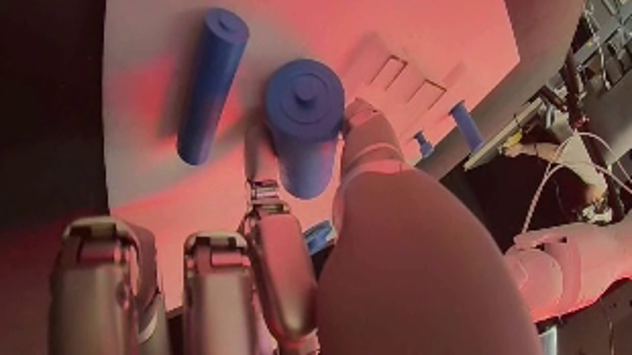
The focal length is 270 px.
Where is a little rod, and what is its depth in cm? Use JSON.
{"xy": [211, 86], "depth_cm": 7.7}
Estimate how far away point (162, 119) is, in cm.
9.4
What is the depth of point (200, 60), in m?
0.07
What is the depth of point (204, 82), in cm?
7.6
